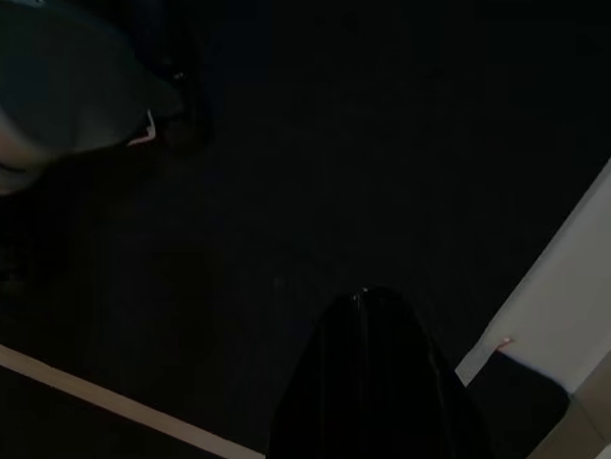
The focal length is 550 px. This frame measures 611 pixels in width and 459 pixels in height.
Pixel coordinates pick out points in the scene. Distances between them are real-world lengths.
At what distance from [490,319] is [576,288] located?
0.111m

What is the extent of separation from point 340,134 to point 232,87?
0.420ft

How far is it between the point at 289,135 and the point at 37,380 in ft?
1.454

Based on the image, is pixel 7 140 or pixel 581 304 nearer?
pixel 7 140

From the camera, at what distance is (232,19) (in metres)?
0.565

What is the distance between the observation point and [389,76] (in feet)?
1.917

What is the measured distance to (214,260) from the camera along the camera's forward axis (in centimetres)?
64.9

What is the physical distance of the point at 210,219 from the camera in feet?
2.077

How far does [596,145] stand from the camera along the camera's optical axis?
24.04 inches

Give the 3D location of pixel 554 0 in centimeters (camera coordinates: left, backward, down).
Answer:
(-26.2, -56.4, -24.1)

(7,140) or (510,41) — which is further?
(510,41)

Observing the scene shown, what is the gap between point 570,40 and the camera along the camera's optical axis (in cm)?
57.8

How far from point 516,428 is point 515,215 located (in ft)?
0.953

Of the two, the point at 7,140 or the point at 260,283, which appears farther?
the point at 260,283

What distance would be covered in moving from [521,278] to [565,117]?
19.5 centimetres

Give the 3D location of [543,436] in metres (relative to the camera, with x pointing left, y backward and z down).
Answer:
(-0.312, -0.723, 0.270)

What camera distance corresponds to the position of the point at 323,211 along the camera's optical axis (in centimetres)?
63.3

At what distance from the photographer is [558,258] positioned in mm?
657

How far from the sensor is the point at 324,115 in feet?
1.962

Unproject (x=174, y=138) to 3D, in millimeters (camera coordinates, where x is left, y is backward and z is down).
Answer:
(142, -600, -100)

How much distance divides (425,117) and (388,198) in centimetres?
9.9
